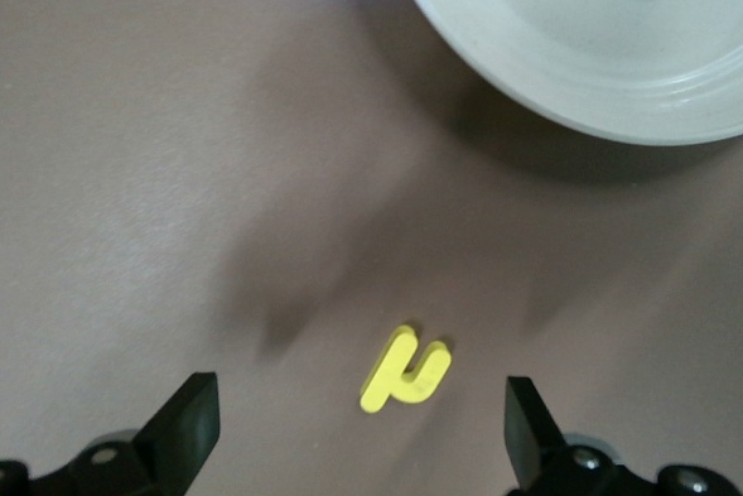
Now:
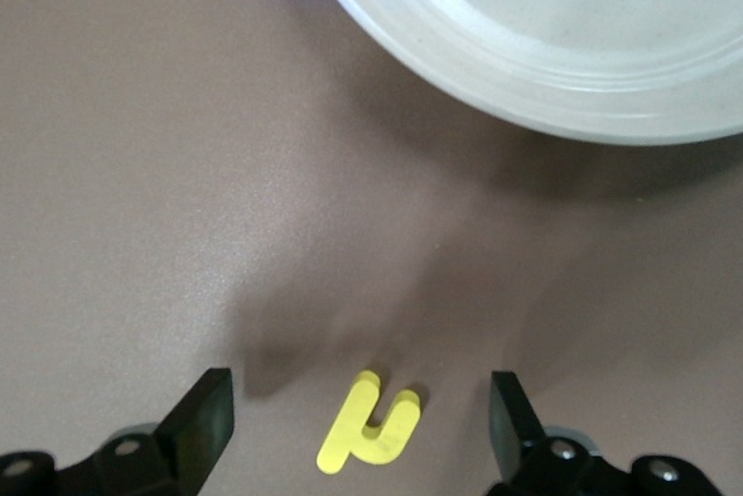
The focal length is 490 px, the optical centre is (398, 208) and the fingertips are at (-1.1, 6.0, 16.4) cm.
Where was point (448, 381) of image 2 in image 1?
[472, 335]
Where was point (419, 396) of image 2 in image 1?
[448, 346]
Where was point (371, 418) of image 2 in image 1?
[409, 365]
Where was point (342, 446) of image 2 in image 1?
[383, 388]
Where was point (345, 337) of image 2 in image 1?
[386, 297]
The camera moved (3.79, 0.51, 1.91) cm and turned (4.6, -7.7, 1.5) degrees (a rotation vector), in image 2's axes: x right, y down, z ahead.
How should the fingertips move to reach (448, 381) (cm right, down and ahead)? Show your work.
Match in image 1: (472, 335)
Lens distortion: small
Without the rotation = (472, 335) rotated by (-4.6, 7.7, -1.5) degrees = (548, 380)
Disparity in x = 548 − 448 = 100 px
Pixels from centre = 548 − 398 = 150 px
Depth = (focal length × move right − pixels from centre × move ahead) ÷ disparity = (490 × 3.79 − 150 × 1.91) ÷ 100 = (1857.1 − 286.5) ÷ 100 = 1570.6 ÷ 100 = 15.7 cm
Right of the camera = (x − centre x) × depth ÷ focal length = (448 − 398) × 15.7 ÷ 490 = 1.6 cm
Down from the camera = (y − centre y) × depth ÷ focal length = (381 − 208) × 15.7 ÷ 490 = 5.5 cm
From the fingertips = (right, down, depth) − fingertips = (1.6, 5.5, 15.7) − (-1.1, 6.0, 16.4) = (2.7, -0.5, -0.7) cm
Between the fingers? maybe
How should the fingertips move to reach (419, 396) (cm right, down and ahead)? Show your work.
Match in image 1: (448, 346)
Lens distortion: small
Without the rotation = (448, 346) rotated by (-4.6, 7.7, -1.5) degrees = (523, 391)
Disparity in x = 523 − 419 = 104 px
Pixels from centre = 523 − 398 = 125 px
Depth = (focal length × move right − pixels from centre × move ahead) ÷ disparity = (490 × 3.79 − 125 × 1.91) ÷ 104 = (1857.1 − 238.75) ÷ 104 = 1618.35 ÷ 104 = 15.6 cm
Right of the camera = (x − centre x) × depth ÷ focal length = (419 − 398) × 15.6 ÷ 490 = 0.7 cm
Down from the camera = (y − centre y) × depth ÷ focal length = (396 − 208) × 15.6 ÷ 490 = 6.0 cm
From the fingertips = (right, down, depth) − fingertips = (0.7, 6.0, 15.6) − (-1.1, 6.0, 16.4) = (1.8, 0.0, -0.8) cm
Between the fingers? yes
